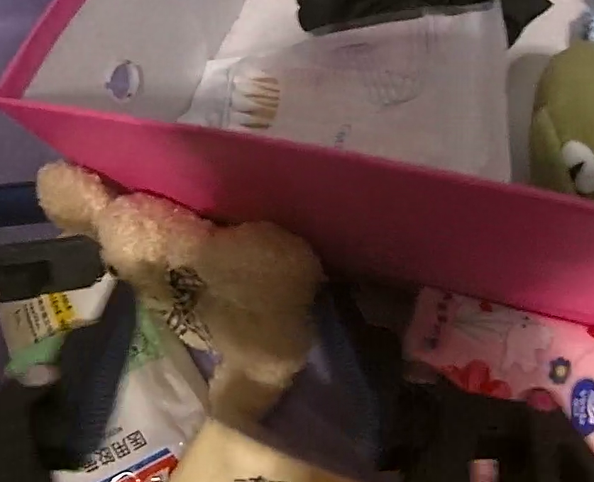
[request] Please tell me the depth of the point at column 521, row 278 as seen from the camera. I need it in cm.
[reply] 9.3 centimeters or so.
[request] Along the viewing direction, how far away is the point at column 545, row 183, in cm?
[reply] It's about 11.4 centimeters away.
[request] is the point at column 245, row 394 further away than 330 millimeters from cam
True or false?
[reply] False.
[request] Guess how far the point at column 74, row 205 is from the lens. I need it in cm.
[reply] Roughly 14.1 centimeters from the viewpoint.
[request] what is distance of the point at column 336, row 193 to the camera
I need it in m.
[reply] The point at column 336, row 193 sits about 0.084 meters away.
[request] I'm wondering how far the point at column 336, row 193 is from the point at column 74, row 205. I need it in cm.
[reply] Approximately 10.3 centimeters.
